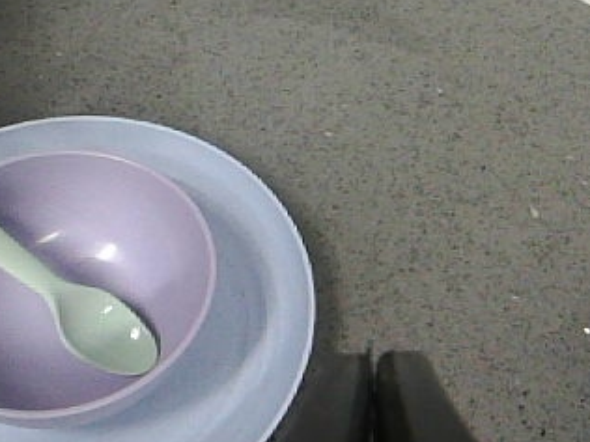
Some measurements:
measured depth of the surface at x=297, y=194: 51 cm
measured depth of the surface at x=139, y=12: 59 cm
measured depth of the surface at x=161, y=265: 47 cm
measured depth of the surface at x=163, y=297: 46 cm
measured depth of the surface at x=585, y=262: 50 cm
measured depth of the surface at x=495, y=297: 48 cm
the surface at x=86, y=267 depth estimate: 47 cm
